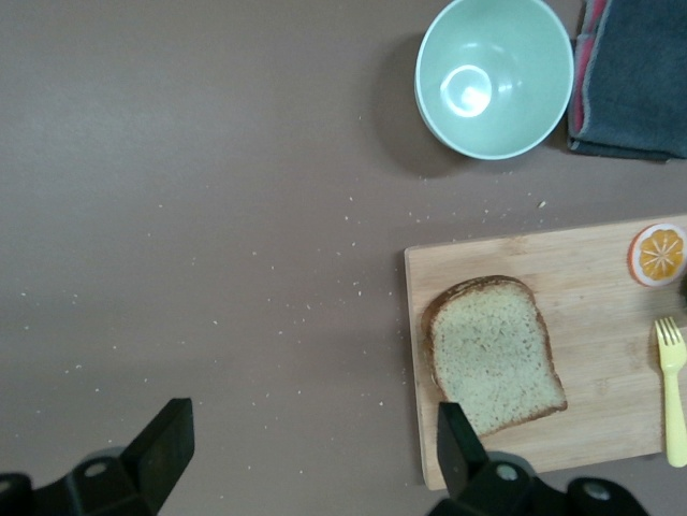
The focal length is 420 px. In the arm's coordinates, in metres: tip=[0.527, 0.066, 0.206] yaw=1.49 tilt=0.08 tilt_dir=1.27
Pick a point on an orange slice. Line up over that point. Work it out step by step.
Orange slice: pixel (657, 249)
Spot straight below the gripper: (313, 295)
Error right in the image ≈ 0.312 m
Error up in the image ≈ 0.035 m
Image right, in the arm's axes = (cos(yaw), sin(yaw)) = (cos(1.49), sin(1.49)) = (0.081, 0.997)
Image up, in the arm's axes = (-sin(yaw), cos(yaw)) = (-0.997, 0.081)
Move = error right * image right + error up * image up = 0.312 * (0.081, 0.997) + 0.035 * (-0.997, 0.081) = (-0.010, 0.314) m
New position = tip + move = (0.527, 0.066) + (-0.010, 0.314) = (0.517, 0.380) m
Distance to move = sqrt((-0.010)^2 + 0.314^2) = 0.314 m
Lined up to begin with (within 0.02 m)? 0.314 >= 0.02, so no
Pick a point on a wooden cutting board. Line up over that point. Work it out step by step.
Wooden cutting board: pixel (599, 314)
Spot straight below the gripper: (313, 295)
Error right in the image ≈ 0.265 m
Error up in the image ≈ -0.025 m
Image right, in the arm's axes = (cos(yaw), sin(yaw)) = (cos(1.49), sin(1.49)) = (0.081, 0.997)
Image up, in the arm's axes = (-sin(yaw), cos(yaw)) = (-0.997, 0.081)
Move = error right * image right + error up * image up = 0.265 * (0.081, 0.997) + (-0.025) * (-0.997, 0.081) = (0.046, 0.262) m
New position = tip + move = (0.527, 0.066) + (0.046, 0.262) = (0.573, 0.328) m
Distance to move = sqrt(0.046^2 + 0.262^2) = 0.266 m
Lined up to begin with (within 0.02 m)? 0.266 >= 0.02, so no
